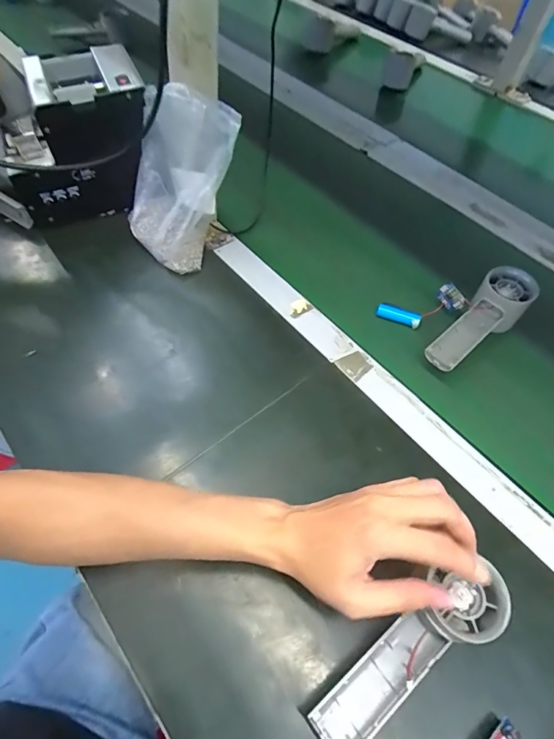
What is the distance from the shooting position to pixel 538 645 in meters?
0.324

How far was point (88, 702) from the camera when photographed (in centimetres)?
42.1

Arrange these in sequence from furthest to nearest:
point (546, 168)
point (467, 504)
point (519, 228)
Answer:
1. point (546, 168)
2. point (519, 228)
3. point (467, 504)

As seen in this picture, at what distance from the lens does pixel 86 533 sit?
0.309 meters

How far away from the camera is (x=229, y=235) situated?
0.543 metres

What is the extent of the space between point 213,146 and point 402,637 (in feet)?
1.545

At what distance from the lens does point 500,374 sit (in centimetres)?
46.2

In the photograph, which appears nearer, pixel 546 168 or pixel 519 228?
pixel 519 228

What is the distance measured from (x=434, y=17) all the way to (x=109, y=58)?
79.6 centimetres

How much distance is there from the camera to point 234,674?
0.311 m

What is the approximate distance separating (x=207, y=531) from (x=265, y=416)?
0.453 ft

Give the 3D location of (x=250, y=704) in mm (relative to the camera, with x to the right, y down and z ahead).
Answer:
(-19, 240, 302)

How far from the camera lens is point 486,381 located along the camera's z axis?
0.463 m

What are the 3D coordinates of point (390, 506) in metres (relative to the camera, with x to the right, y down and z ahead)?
(0.076, 0.091, 0.281)

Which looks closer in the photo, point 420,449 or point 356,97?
point 420,449

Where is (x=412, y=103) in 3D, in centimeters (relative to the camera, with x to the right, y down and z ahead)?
(27.8, -54.4, 85.8)

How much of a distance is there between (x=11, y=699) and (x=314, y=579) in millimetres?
370

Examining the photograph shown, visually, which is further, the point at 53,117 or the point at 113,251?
the point at 113,251

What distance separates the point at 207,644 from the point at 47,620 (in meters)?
0.289

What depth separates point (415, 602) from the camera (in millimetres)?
270

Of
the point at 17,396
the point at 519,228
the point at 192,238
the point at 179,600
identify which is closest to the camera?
the point at 179,600

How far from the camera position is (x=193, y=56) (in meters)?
0.410

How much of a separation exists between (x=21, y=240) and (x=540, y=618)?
2.205 ft
